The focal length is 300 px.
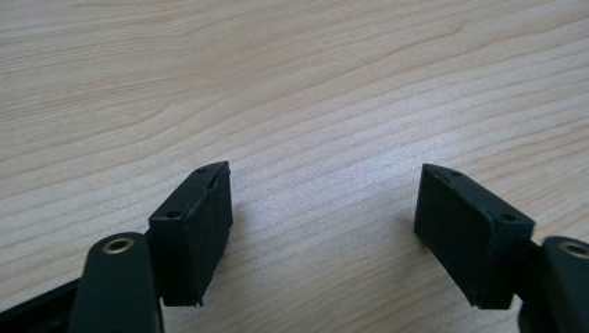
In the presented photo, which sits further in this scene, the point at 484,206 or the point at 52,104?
the point at 52,104

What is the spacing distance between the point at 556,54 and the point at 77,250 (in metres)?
0.226

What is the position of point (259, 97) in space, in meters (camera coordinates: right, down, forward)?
(-0.016, -0.031, 0.135)

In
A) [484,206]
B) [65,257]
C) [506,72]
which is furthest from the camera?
[506,72]

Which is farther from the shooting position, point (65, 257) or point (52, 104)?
point (52, 104)

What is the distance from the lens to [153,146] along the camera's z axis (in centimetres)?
12.2

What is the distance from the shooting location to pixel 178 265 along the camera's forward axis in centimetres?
6.4

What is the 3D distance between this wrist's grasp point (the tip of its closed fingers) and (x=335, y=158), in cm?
1.3

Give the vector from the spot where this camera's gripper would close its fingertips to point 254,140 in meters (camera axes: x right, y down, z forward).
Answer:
(-0.026, -0.018, 0.010)

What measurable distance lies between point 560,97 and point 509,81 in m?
0.022

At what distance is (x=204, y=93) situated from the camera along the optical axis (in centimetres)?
13.6

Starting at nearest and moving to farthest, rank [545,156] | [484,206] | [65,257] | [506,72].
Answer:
[484,206] < [65,257] < [545,156] < [506,72]

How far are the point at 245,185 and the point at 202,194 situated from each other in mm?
42

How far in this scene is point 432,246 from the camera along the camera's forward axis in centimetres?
8.5

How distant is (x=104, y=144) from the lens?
0.122m

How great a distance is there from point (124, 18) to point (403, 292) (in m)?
0.189

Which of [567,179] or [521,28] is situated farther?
[521,28]

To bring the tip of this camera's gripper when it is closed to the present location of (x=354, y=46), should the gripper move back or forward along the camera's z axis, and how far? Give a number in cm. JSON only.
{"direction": "forward", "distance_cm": 3.9}

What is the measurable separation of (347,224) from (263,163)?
0.040m

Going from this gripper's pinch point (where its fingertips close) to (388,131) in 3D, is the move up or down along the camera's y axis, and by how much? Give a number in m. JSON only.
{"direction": "up", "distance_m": 0.022}

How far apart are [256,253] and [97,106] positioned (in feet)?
0.322

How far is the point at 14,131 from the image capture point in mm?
125

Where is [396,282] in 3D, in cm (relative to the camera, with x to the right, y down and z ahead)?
(3.2, 3.7, 9.6)

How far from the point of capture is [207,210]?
0.239 ft

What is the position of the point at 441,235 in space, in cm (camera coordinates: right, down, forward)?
(3.9, 1.8, 7.9)

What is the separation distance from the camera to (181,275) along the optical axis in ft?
0.211

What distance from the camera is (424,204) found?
8.7 centimetres
